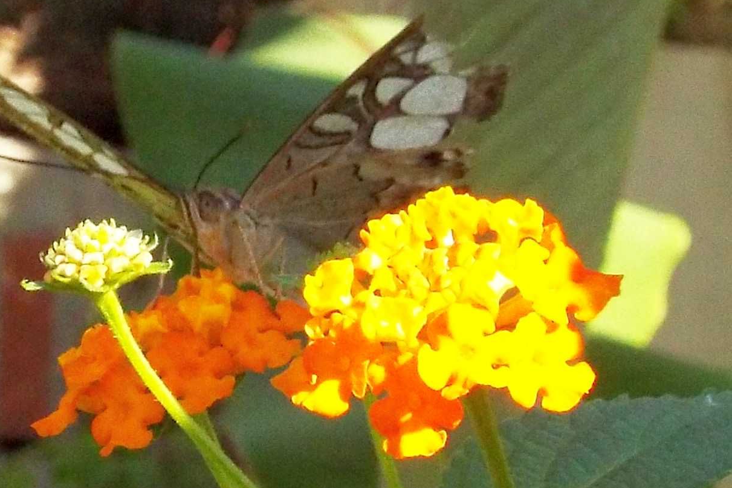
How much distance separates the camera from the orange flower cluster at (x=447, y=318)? around 15.1 cm
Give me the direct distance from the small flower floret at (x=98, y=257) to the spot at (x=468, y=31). around 8.4 cm
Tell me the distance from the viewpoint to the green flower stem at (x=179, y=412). around 15.0 cm
